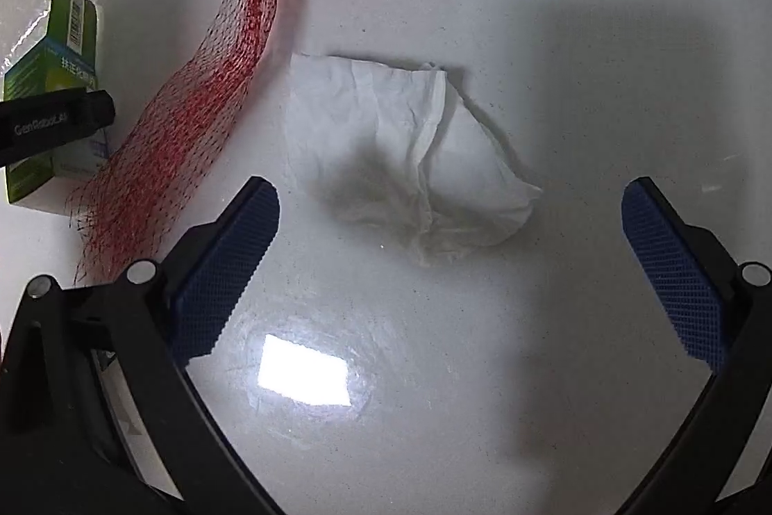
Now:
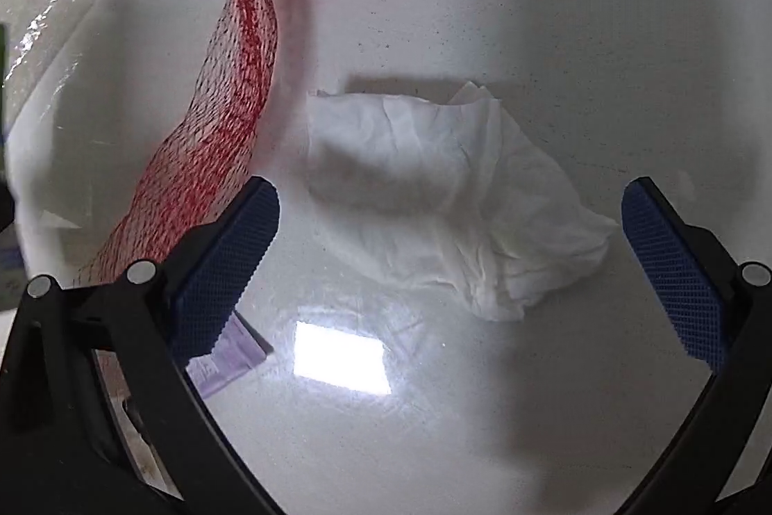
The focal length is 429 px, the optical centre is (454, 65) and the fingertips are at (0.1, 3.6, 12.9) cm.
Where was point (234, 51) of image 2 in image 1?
[240, 14]
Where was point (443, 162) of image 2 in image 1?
[393, 116]
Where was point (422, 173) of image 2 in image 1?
[376, 124]
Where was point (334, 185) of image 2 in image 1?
[304, 131]
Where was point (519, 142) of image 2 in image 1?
[461, 109]
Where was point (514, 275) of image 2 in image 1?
[447, 227]
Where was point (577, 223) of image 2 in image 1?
[503, 185]
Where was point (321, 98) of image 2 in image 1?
[303, 56]
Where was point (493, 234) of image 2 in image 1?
[432, 188]
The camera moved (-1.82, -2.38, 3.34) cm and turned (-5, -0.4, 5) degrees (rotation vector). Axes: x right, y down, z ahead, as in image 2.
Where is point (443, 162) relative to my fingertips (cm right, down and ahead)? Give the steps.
Same point in image 1: (393, 116)
Lens distortion: small
Corrected for the turn = (393, 116) rotated by (5, 0.4, -5) degrees = (399, 83)
Disparity in y = 83 - 162 = -79 px
Pixels from centre = 83 - 65 = 18 px
Depth = (focal length * move down - pixels from centre * move ahead) / disparity = (429 * (-2.38) - 18 * 3.34) / (-79) = (-1021.02 - 60.12) / (-79) = -1081.14 / (-79) = 13.7 cm
Right of the camera = (x - centre x) * depth / focal length = (443 - 454) * 13.7 / 429 = -0.4 cm
Down from the camera = (y - centre y) * depth / focal length = (162 - 65) * 13.7 / 429 = 3.1 cm
Offset = (right, down, depth) - fingertips = (-0.4, 3.1, 13.7) - (0.1, 3.6, 12.9) = (-0.5, -0.5, 0.8) cm
Between the fingers? maybe
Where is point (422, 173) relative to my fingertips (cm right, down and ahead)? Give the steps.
Same point in image 1: (376, 124)
Lens distortion: small
Corrected for the turn = (376, 124) rotated by (5, 0.4, -5) degrees = (384, 93)
Disparity in y = 93 - 173 = -80 px
Pixels from centre = 93 - 65 = 28 px
Depth = (focal length * move down - pixels from centre * move ahead) / disparity = (429 * (-2.38) - 28 * 3.34) / (-80) = (-1021.02 - 93.52) / (-80) = -1114.54 / (-80) = 13.9 cm
Right of the camera = (x - centre x) * depth / focal length = (422 - 454) * 13.9 / 429 = -1.0 cm
Down from the camera = (y - centre y) * depth / focal length = (173 - 65) * 13.9 / 429 = 3.5 cm
Offset = (right, down, depth) - fingertips = (-1.0, 3.5, 13.9) - (0.1, 3.6, 12.9) = (-1.1, -0.1, 1.0) cm
Between the fingers? maybe
